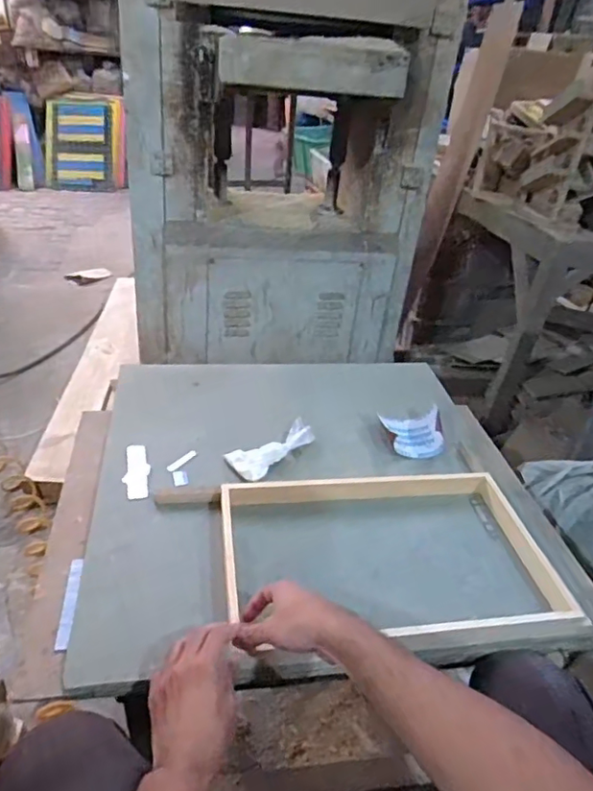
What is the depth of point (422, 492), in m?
0.683
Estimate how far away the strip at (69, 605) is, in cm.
63.1
